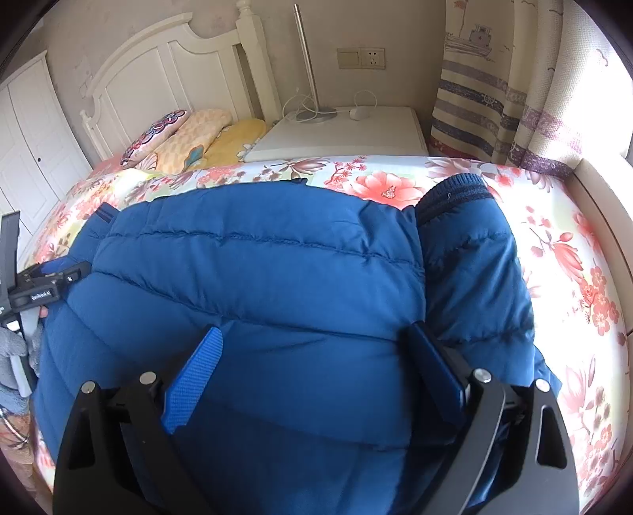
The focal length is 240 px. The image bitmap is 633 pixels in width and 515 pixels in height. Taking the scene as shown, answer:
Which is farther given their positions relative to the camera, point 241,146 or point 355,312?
point 241,146

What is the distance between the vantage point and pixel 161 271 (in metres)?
0.14

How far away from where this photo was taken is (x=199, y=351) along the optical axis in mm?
86

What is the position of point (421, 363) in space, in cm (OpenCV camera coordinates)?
(4.5, 4.4, 9.1)

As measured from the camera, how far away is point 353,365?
0.336 ft

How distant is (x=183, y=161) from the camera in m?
0.71

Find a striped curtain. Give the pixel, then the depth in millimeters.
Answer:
[495, 99], 366 millimeters

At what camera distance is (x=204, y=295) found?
124mm

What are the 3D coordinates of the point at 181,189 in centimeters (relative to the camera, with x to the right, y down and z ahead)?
(-19.9, -10.4, 31.2)

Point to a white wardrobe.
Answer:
[28, 151]

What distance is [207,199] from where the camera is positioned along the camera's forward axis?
6.28 inches

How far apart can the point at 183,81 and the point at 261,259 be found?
115.8 centimetres

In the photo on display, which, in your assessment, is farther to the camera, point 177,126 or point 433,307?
point 177,126

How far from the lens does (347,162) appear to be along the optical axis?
0.904 feet

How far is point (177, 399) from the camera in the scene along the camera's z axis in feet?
0.21

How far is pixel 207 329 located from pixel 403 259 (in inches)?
4.18

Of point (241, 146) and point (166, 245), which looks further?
point (241, 146)

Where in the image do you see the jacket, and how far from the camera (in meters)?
(257, 277), 0.123 meters

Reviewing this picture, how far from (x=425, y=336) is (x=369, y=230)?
6.8 cm

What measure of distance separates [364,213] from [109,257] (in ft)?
0.71
